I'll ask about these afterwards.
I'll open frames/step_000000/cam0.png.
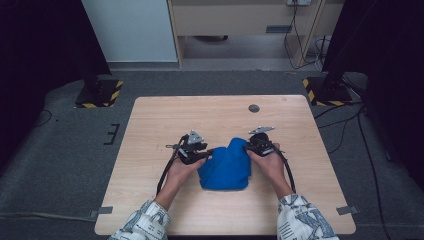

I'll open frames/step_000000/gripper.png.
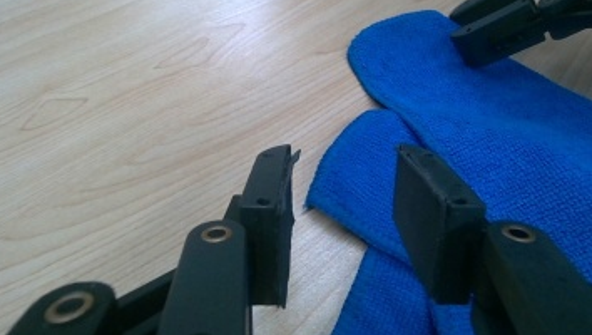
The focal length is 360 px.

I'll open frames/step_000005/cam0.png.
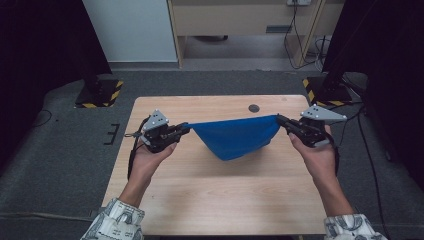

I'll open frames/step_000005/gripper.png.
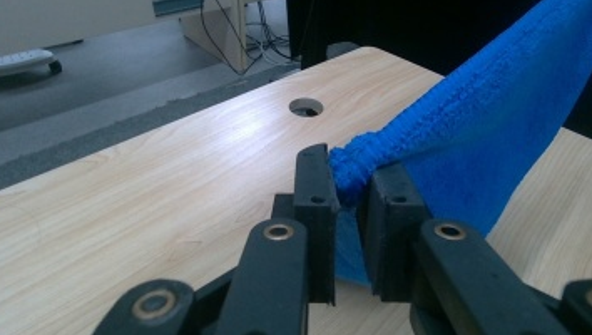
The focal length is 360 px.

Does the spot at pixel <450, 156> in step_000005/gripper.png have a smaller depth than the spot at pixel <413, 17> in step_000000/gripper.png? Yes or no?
Yes.
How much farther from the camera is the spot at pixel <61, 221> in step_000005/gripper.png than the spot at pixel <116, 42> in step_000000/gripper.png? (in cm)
14.0 centimetres.
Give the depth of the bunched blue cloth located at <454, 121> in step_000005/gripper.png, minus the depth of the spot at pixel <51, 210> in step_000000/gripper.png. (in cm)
-2.8 centimetres.
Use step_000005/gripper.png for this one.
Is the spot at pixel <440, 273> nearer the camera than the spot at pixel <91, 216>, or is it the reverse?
The spot at pixel <440, 273>.
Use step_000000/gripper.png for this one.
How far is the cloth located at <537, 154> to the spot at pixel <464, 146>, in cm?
~2.7 centimetres.
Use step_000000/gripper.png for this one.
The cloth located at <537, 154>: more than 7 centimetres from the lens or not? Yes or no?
Yes.
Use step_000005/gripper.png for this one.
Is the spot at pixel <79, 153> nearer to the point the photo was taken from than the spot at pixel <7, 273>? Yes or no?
No.
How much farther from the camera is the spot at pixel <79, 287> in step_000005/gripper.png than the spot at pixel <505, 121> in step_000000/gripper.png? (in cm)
13.3 centimetres.
